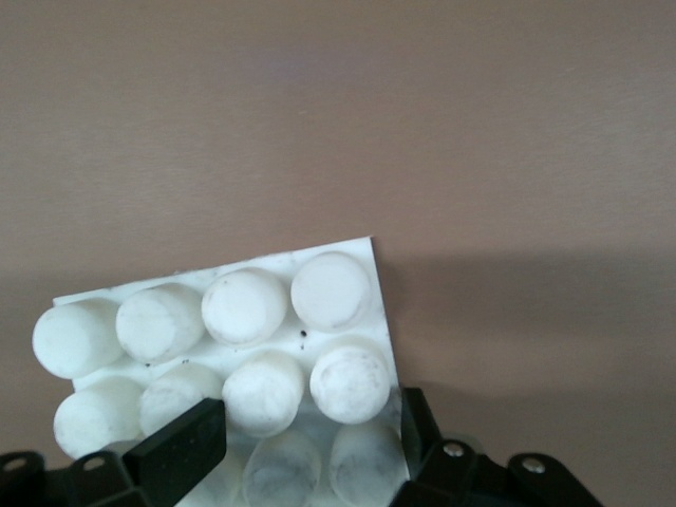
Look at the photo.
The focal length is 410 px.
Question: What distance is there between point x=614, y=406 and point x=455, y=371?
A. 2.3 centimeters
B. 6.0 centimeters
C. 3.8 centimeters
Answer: B

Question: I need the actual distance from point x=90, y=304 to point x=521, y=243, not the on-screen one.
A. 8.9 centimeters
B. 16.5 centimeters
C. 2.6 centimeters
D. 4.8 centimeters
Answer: B

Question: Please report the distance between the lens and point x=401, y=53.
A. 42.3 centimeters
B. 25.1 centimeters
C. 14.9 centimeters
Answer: C

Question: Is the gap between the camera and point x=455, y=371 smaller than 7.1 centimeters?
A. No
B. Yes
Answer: A

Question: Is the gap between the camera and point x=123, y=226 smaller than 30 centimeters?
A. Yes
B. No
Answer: A

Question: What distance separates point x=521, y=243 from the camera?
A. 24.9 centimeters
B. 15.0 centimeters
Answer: B

